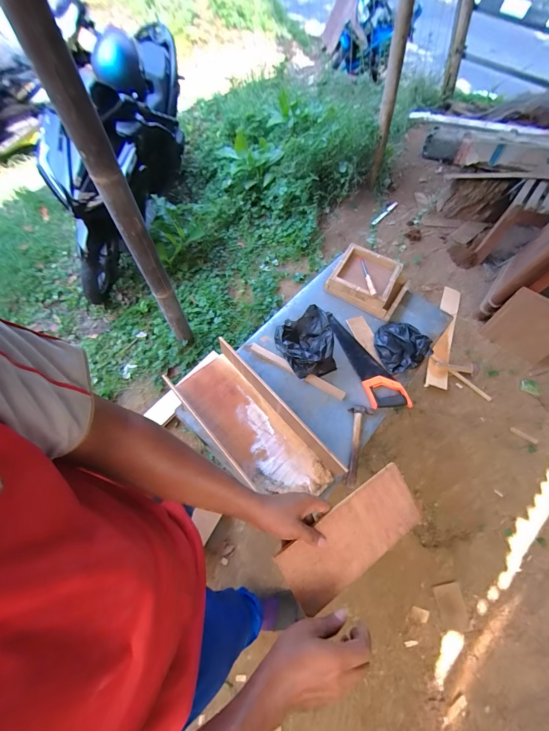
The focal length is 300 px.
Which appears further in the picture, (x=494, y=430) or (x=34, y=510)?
(x=494, y=430)

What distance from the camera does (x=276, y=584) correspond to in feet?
4.007

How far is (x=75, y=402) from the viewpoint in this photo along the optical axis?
12.68 inches

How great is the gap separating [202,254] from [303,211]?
0.750 meters

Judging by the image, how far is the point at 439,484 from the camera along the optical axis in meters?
1.440

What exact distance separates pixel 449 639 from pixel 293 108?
309.5 cm

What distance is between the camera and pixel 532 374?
1.675m

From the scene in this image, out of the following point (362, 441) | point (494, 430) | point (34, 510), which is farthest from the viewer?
point (494, 430)

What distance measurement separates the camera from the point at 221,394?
0.960m

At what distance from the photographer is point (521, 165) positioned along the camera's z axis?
5.825 ft

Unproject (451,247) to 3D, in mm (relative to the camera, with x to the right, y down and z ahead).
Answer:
(1223, -814, 2091)

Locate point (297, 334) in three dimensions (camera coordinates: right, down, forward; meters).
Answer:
(0.079, -0.106, 1.048)

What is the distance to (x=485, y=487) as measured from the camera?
1423mm

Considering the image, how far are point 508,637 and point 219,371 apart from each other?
1.545m

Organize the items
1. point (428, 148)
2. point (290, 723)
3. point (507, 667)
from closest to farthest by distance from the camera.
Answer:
1. point (290, 723)
2. point (507, 667)
3. point (428, 148)

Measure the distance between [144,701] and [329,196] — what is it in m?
2.375

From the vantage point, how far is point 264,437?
912mm

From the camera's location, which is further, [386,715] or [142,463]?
[386,715]

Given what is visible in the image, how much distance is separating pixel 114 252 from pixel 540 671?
2815 mm

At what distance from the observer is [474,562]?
1.282 metres

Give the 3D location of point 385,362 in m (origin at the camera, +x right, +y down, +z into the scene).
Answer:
(0.376, -0.009, 1.029)

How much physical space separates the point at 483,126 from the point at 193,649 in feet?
9.169

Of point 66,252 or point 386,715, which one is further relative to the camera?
point 66,252
